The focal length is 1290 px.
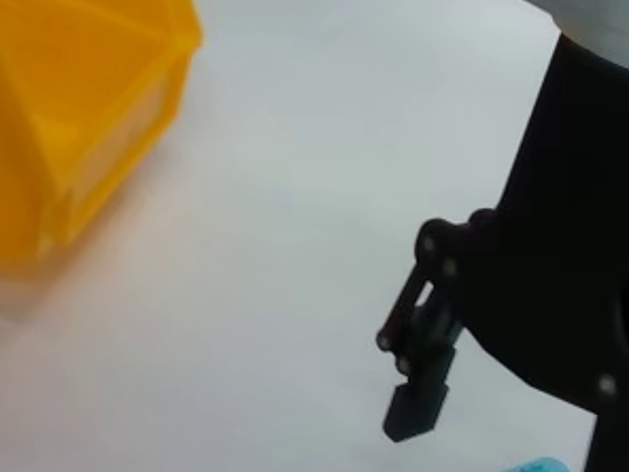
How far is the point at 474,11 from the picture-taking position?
2.554 feet

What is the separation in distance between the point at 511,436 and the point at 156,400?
130 mm

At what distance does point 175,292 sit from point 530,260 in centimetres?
18.9

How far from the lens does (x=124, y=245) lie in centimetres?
50.3

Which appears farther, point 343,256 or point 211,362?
point 343,256

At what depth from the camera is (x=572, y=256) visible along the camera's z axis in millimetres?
323

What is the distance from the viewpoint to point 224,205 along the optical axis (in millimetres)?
543

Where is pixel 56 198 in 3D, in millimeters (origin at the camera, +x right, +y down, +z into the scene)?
(-85, -12, 423)

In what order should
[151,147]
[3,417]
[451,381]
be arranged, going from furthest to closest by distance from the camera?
1. [151,147]
2. [451,381]
3. [3,417]

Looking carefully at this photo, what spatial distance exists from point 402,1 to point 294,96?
0.527 feet

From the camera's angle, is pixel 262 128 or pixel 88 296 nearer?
pixel 88 296

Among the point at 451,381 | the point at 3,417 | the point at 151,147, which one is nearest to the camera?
the point at 3,417

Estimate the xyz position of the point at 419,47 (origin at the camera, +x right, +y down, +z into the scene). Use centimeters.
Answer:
(5.8, -10.5, 71.9)

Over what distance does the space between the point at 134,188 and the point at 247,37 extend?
0.17 metres

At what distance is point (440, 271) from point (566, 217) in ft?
0.17

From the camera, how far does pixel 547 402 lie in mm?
490

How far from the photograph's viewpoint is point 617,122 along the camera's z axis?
11.87 inches

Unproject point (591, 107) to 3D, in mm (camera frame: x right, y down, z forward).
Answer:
(65, -30, 304)

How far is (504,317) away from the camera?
1.128 ft

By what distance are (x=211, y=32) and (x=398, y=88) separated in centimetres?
10.1

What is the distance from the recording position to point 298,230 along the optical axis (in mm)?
542

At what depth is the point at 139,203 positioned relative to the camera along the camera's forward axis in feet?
1.74

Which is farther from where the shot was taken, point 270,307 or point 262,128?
point 262,128
